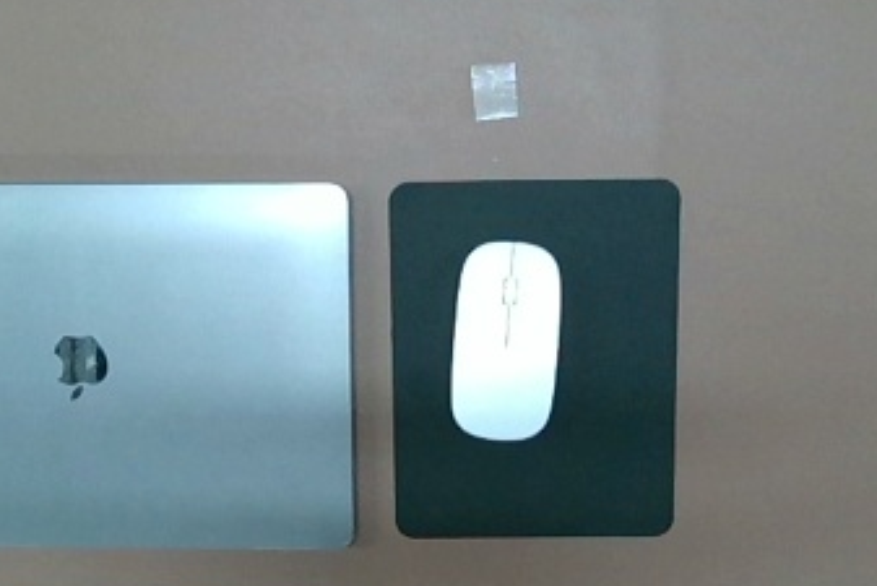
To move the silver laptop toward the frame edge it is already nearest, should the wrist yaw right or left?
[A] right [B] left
A
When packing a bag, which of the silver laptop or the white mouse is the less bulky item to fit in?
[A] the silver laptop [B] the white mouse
B
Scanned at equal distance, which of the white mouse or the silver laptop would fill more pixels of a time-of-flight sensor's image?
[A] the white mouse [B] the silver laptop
B
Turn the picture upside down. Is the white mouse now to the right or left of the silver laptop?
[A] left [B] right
A
